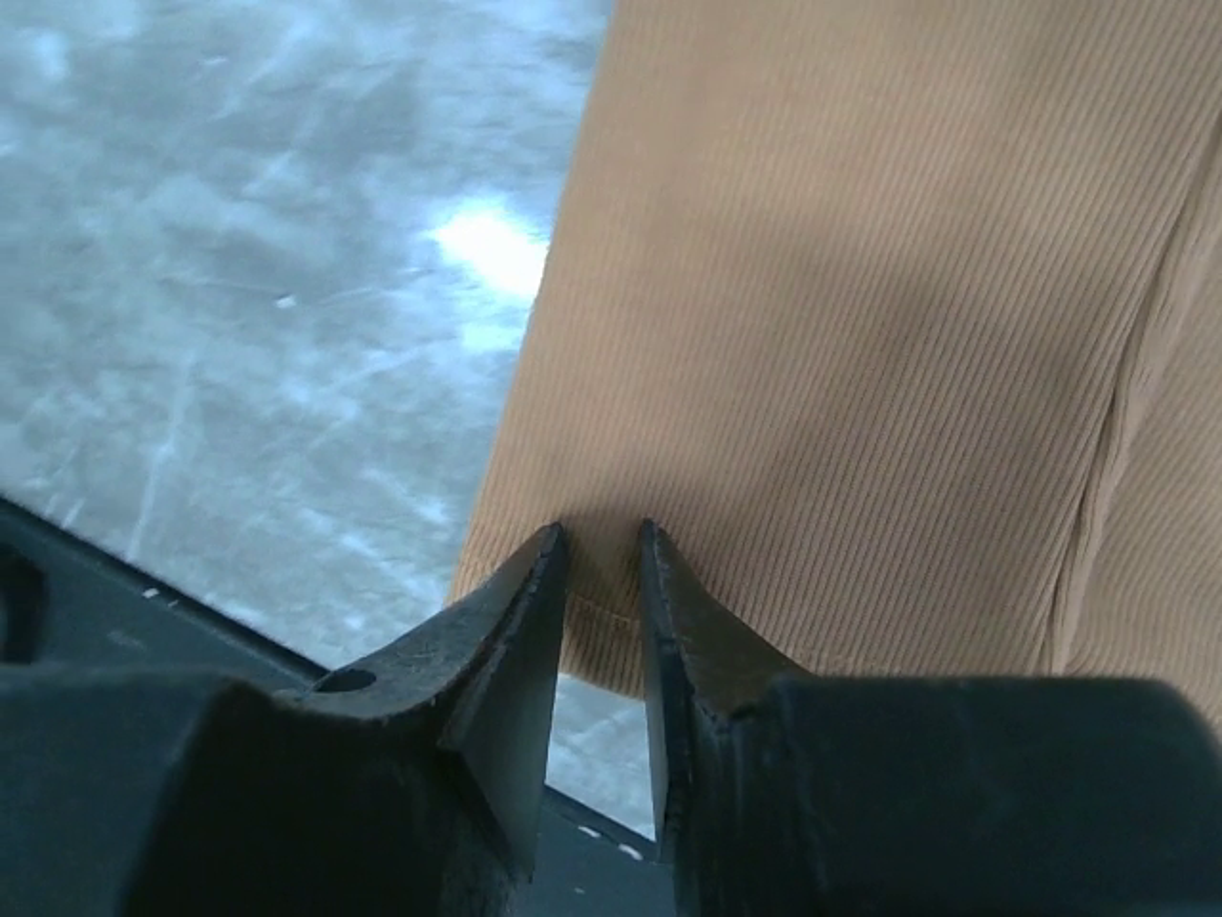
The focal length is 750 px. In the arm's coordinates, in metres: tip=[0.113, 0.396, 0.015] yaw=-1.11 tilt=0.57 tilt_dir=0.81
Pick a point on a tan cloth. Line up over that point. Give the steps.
Tan cloth: pixel (875, 325)
Where the gripper would land: (601, 545)
Offset right in the picture: about 0.048 m
Offset up in the picture: about 0.045 m
Picture right, in the arm's axes = (cos(yaw), sin(yaw)) = (cos(-1.11), sin(-1.11)) = (0.445, -0.896)
Picture up, in the arm's axes = (-sin(yaw), cos(yaw)) = (0.896, 0.445)
Move = offset right * picture right + offset up * picture up = 0.048 * (0.445, -0.896) + 0.045 * (0.896, 0.445) = (0.062, -0.023) m
Target = tip + move = (0.113, 0.396) + (0.062, -0.023) = (0.175, 0.373) m
Length of the move = sqrt(0.062^2 + (-0.023)^2) = 0.066 m
Lined up already (within 0.02 m)? 0.066 >= 0.02, so no
